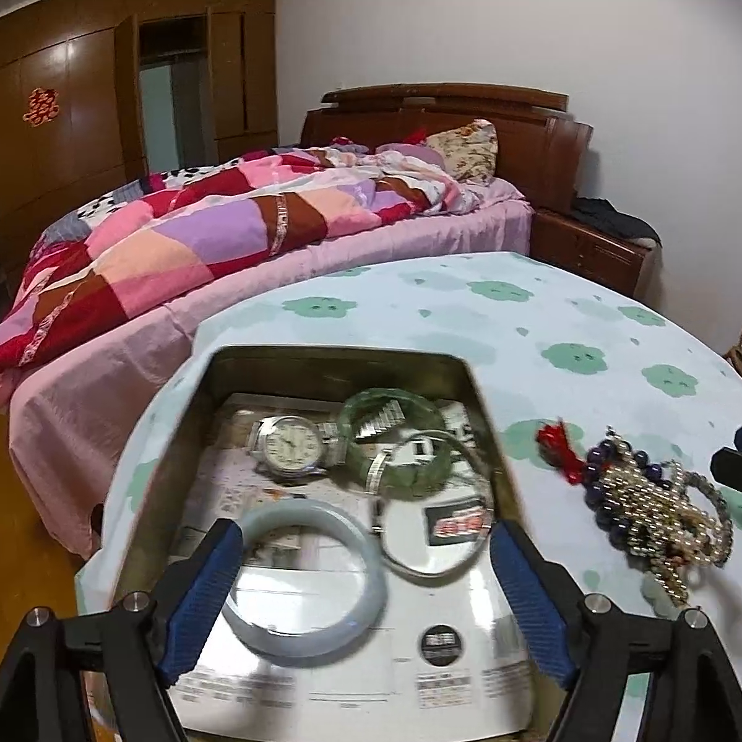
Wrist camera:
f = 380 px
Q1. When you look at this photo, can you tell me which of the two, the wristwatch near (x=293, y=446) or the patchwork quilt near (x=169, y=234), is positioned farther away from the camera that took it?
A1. The patchwork quilt.

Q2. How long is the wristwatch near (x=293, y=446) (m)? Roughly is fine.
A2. 0.05 meters.

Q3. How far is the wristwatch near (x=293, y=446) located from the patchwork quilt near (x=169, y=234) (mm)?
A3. 754 millimeters.

